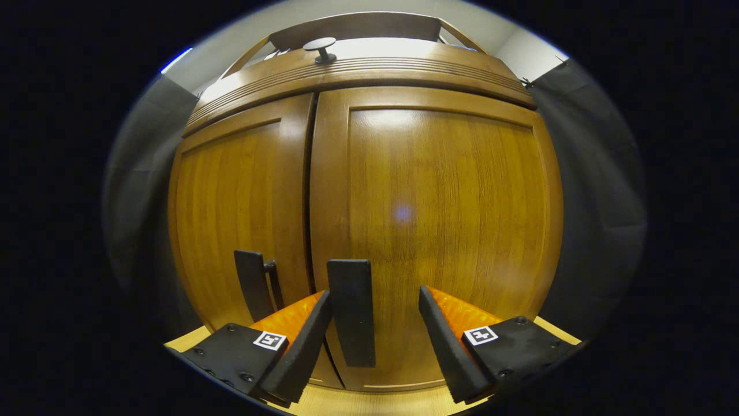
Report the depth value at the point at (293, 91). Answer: The point at (293, 91) is at a depth of 146 millimetres.
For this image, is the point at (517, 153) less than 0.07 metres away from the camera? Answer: No
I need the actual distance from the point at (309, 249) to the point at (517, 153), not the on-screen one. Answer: The distance separating the point at (309, 249) and the point at (517, 153) is roughly 226 millimetres.
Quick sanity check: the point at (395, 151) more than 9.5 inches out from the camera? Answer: No
